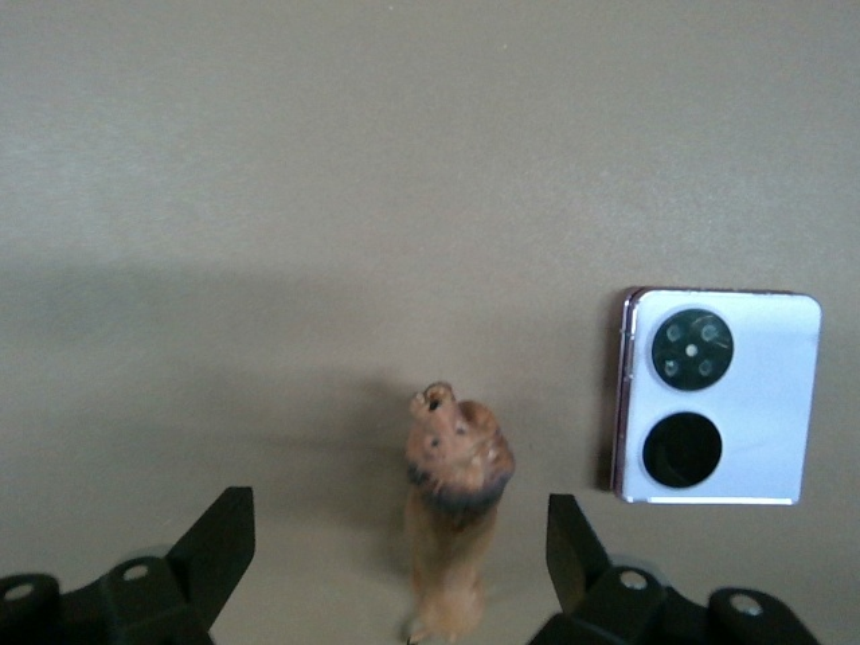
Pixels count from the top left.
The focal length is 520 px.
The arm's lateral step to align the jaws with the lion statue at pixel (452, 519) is 0.6in right.
